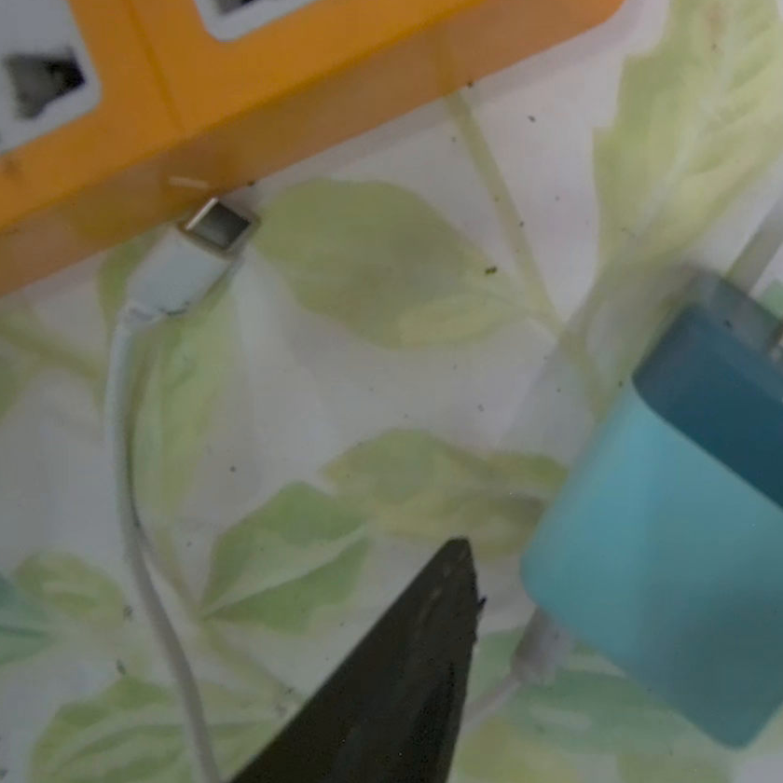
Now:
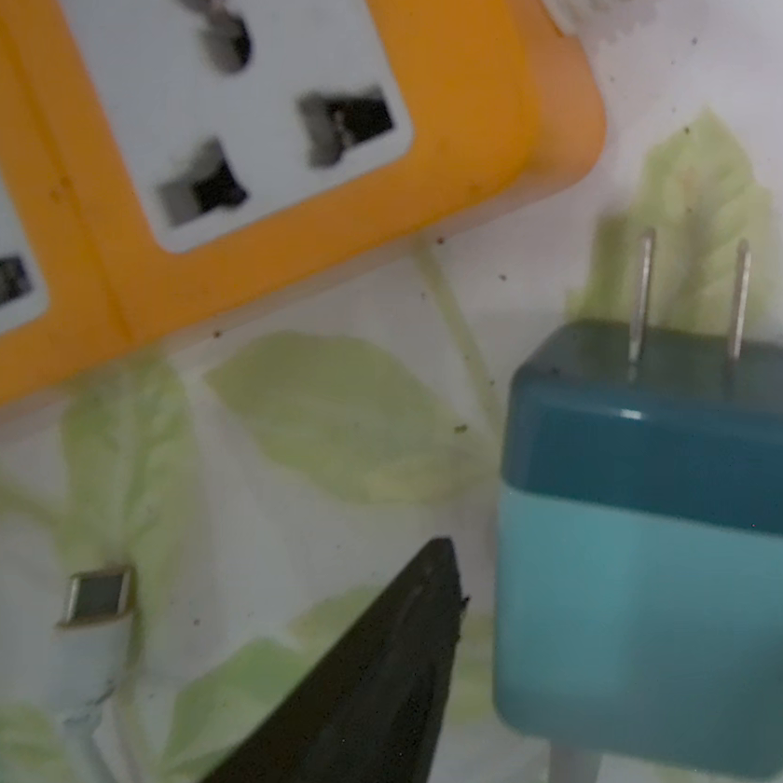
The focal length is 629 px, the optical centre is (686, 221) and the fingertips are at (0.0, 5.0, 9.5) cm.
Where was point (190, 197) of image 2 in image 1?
out of view
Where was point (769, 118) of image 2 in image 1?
out of view
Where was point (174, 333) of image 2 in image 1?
[223, 125]
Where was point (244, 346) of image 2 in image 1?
[280, 193]
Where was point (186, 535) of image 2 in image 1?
[223, 385]
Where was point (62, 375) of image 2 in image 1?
[114, 169]
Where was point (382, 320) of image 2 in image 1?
[413, 163]
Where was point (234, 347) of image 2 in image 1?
[271, 194]
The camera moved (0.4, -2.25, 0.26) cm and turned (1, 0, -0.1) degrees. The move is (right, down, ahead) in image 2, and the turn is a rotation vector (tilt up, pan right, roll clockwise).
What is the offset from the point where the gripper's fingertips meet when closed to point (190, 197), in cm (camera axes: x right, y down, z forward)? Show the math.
Same point in image 1: out of view, so can't triangulate
Depth ~ 7.6 cm
Right of the camera = (x - centre x) * depth / focal length = (190 - 686) * 7.6 / 629 = -6.0 cm
Down from the camera = (y - centre y) * depth / focal length = (197 - 221) * 7.6 / 629 = -0.3 cm
Offset = (right, down, depth) - fingertips = (-6.0, -0.3, 7.6) - (0.0, 5.0, 9.5) = (-6.0, -5.3, -1.9) cm
Is that point where the fingertips would close? no
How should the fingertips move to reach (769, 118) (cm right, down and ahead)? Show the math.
Same point in image 1: out of view, so can't triangulate
Depth ~ 9.5 cm
Right of the camera = (x - centre x) * depth / focal length = (769 - 686) * 9.5 / 629 = 1.3 cm
Down from the camera = (y - centre y) * depth / focal length = (118 - 221) * 9.5 / 629 = -1.6 cm
Offset = (right, down, depth) - fingertips = (1.3, -1.6, 9.5) - (0.0, 5.0, 9.5) = (1.3, -6.6, 0.0) cm
Is that point where the fingertips would close? no
